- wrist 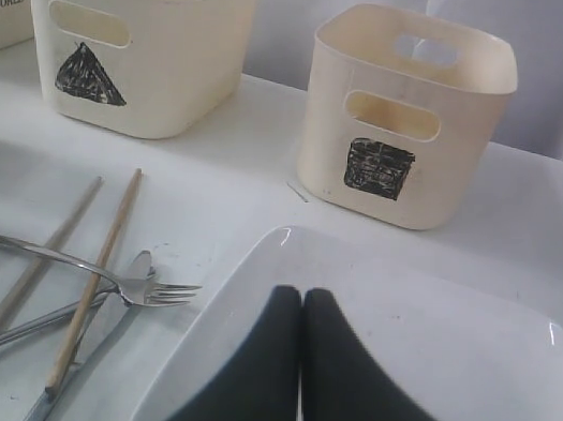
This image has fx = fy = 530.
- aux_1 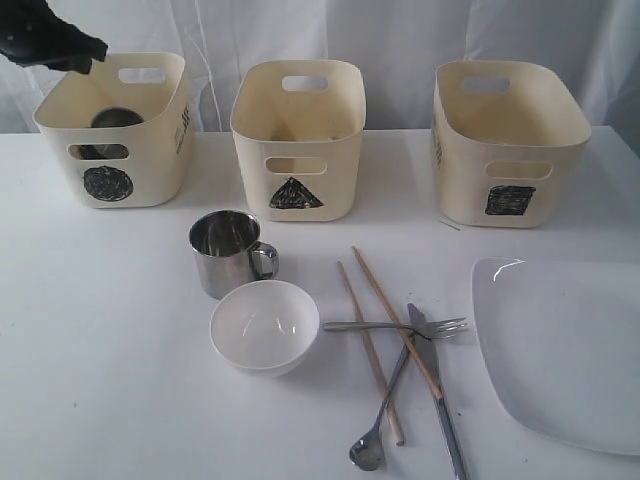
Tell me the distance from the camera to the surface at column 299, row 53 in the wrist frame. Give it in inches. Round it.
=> 30 inches
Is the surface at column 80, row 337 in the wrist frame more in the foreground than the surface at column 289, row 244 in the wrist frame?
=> yes
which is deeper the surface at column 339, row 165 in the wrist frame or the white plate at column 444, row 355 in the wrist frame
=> the surface at column 339, row 165 in the wrist frame
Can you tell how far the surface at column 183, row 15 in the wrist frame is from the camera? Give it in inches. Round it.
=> 18 inches
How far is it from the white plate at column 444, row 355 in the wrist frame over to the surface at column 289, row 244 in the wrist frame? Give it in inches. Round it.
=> 5 inches
